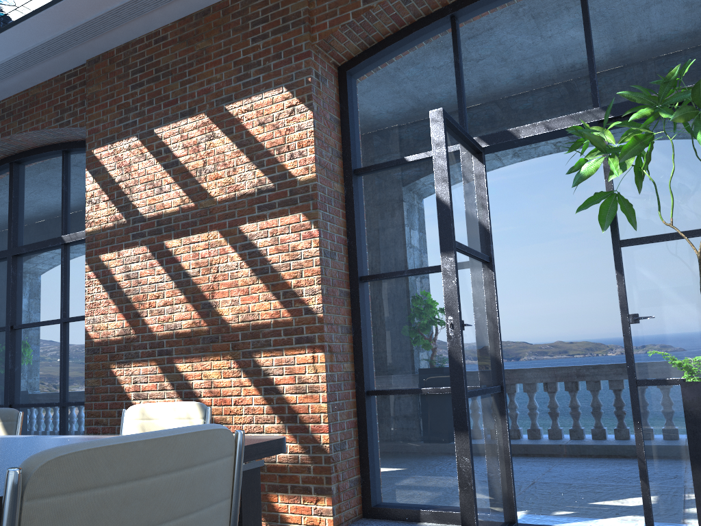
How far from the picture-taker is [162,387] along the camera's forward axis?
15.6ft

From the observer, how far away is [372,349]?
4423 mm

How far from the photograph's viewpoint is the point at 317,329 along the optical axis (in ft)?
13.5

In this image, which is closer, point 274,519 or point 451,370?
point 451,370

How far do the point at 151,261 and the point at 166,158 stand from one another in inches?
33.5

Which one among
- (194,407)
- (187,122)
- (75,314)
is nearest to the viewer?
(194,407)

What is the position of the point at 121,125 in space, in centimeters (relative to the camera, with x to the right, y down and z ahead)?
(-199, -141, 528)

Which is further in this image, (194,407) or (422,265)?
(422,265)

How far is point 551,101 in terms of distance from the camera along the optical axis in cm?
396

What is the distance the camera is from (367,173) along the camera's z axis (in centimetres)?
458

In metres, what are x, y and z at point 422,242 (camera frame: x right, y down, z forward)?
(0.51, -0.32, 4.31)

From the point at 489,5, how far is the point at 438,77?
578 mm

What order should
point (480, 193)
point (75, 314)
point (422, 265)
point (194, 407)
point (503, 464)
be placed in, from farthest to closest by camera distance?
1. point (75, 314)
2. point (422, 265)
3. point (480, 193)
4. point (503, 464)
5. point (194, 407)

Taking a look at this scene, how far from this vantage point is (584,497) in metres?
4.49

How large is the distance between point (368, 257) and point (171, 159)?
72.5 inches

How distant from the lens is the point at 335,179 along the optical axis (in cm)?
448

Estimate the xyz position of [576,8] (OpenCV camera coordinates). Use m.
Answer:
(1.47, -1.80, 3.93)

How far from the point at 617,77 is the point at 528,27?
703 millimetres

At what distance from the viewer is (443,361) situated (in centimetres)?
415

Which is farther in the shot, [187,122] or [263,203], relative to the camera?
[187,122]

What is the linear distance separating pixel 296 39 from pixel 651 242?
9.18ft

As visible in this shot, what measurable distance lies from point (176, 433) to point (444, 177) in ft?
8.24

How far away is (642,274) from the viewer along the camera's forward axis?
3.60 metres
